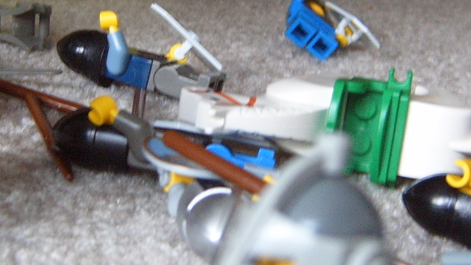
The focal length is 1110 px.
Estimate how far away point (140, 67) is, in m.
0.284
